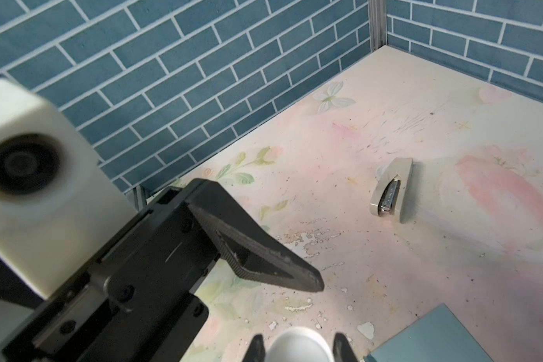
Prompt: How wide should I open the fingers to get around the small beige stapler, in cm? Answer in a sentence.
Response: It measures about 4.3 cm.

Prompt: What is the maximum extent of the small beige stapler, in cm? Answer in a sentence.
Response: My estimate is 9.6 cm.

